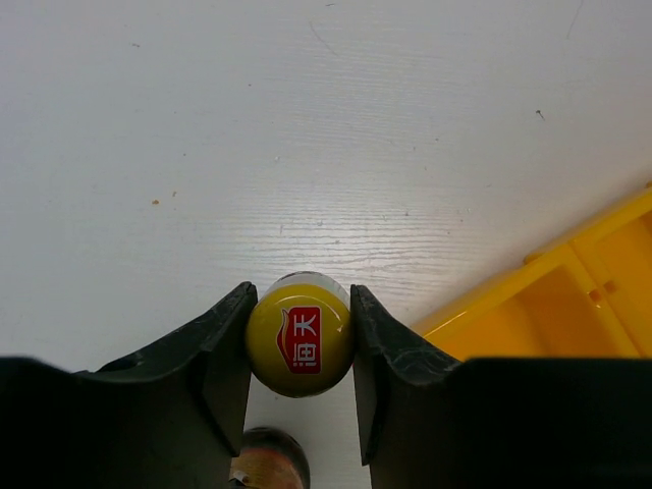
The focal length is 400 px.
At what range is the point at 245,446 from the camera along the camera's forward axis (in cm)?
25.3

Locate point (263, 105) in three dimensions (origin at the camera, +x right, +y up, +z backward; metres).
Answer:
(-0.044, 0.115, -0.321)

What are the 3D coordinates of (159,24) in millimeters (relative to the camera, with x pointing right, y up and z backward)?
(-132, 185, -328)

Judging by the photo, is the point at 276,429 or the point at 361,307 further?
the point at 276,429

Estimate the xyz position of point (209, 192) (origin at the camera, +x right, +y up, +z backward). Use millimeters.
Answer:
(-85, 44, -311)

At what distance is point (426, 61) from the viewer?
0.328 meters

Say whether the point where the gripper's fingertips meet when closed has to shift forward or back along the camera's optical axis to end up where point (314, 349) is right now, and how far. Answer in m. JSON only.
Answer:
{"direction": "back", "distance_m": 0.035}

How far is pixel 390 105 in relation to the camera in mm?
322

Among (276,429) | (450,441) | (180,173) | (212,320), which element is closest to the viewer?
(450,441)

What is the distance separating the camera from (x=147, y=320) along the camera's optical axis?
0.297 meters

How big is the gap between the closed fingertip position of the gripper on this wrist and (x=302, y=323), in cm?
3.5

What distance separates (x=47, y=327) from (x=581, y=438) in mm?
350

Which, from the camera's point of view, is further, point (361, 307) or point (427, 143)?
point (427, 143)

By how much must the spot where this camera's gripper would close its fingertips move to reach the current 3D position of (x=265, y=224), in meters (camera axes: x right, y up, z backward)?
(-0.035, 0.035, -0.159)

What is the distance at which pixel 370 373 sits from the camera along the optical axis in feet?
0.298

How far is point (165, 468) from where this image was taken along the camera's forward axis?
68mm

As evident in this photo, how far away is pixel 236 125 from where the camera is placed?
31.8 cm

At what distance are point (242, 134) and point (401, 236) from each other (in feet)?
0.487

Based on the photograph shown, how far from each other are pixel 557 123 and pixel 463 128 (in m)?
0.079

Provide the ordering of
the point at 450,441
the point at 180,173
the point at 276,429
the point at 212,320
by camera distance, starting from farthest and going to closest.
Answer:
1. the point at 180,173
2. the point at 276,429
3. the point at 212,320
4. the point at 450,441

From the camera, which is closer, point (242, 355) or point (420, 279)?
point (242, 355)

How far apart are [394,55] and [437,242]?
0.159 m

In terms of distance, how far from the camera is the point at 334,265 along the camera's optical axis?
1.000 ft

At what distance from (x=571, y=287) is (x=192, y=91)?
30.6cm

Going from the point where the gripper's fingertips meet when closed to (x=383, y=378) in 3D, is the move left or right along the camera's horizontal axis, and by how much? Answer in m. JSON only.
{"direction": "right", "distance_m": 0.017}

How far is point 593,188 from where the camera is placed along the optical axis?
315mm
